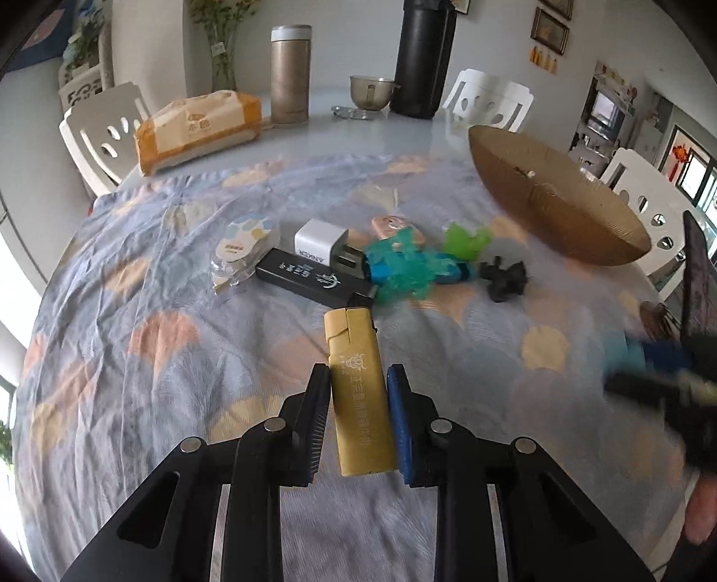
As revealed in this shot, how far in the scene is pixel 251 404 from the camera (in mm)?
128

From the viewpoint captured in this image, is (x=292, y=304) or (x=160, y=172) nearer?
(x=292, y=304)

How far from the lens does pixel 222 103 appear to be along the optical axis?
1.031 feet

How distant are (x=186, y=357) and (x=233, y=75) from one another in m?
0.946

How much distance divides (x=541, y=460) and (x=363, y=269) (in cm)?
15.5

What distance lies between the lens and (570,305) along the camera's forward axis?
201mm

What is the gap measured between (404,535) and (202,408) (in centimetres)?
11.9

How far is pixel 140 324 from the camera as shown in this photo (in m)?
0.148

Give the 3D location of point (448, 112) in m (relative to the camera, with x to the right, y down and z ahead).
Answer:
(0.277, -0.549, 0.702)

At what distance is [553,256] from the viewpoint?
9.70 inches

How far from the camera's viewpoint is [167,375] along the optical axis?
0.423 ft

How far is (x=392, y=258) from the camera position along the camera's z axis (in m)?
0.176

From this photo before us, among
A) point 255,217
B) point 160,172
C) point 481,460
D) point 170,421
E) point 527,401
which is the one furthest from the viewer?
point 160,172

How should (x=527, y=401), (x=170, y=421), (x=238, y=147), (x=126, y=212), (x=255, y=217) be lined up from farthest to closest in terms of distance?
(x=238, y=147)
(x=126, y=212)
(x=255, y=217)
(x=527, y=401)
(x=170, y=421)

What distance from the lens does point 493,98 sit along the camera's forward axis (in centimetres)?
65.9

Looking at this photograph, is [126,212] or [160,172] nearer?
[126,212]

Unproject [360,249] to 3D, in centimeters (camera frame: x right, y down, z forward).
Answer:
(0.2, -3.2, 21.5)

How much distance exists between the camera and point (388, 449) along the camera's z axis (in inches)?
3.82

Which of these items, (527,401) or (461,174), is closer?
(527,401)

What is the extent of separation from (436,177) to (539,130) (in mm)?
1394

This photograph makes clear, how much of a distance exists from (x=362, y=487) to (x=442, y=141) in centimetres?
52.4

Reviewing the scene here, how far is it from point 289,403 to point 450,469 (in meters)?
0.058

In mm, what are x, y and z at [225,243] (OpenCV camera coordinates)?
(-95, -35, 184)
